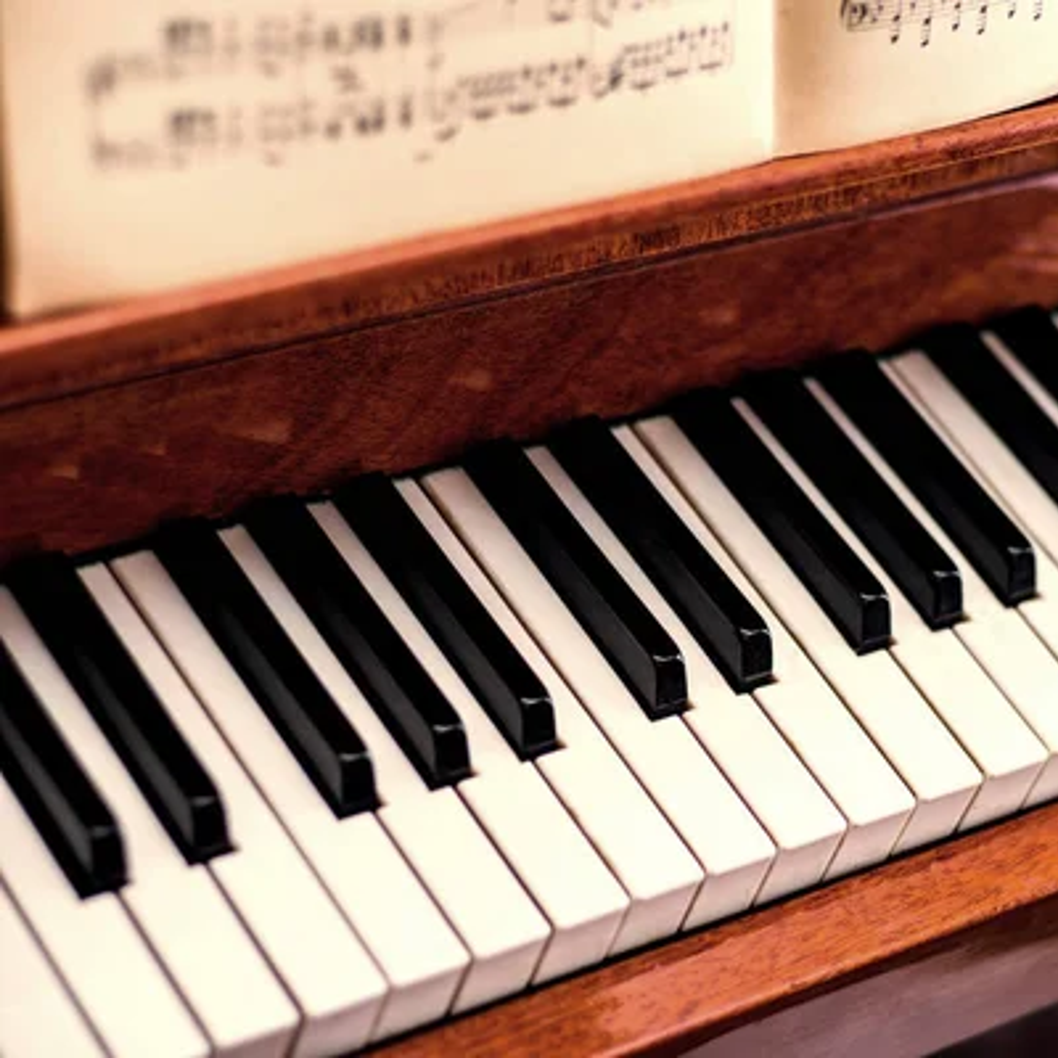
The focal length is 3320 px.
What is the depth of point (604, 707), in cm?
82.6
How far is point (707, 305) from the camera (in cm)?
89.6
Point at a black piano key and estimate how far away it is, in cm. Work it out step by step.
Pixel: (271, 665)
Edge pixels: (173, 527), (371, 810)
Apparent size = √((371 - 173)² + (810 - 527)²) = 345 px
Physical size ≈ 8.4 cm
Distance = focal length × physical size / apparent size = 3320 × 8.4 / 345 = 80.8 cm
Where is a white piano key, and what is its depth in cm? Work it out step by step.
Pixel: (313, 823)
Edge pixels: (128, 559), (445, 1009)
Apparent size = √((445 - 128)² + (1009 - 559)²) = 550 px
Physical size ≈ 12.9 cm
Distance = focal length × physical size / apparent size = 3320 × 12.9 / 550 = 77.9 cm
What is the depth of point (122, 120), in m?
0.72
